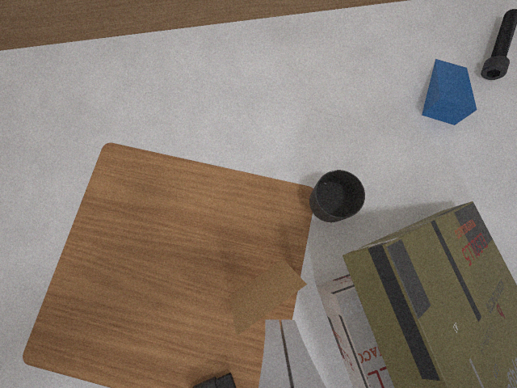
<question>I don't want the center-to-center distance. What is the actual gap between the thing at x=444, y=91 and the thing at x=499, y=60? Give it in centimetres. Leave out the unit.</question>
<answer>1.4</answer>
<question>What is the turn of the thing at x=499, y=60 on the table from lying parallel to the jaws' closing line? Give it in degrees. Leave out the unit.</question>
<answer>65</answer>
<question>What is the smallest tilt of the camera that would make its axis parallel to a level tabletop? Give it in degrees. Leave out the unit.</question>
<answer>77</answer>
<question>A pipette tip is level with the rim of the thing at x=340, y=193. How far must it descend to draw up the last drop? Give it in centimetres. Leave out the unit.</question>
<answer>3.7</answer>
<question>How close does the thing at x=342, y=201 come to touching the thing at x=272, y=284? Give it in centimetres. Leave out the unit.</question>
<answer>5.9</answer>
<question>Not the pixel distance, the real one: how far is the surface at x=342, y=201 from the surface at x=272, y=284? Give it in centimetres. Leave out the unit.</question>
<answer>12.0</answer>
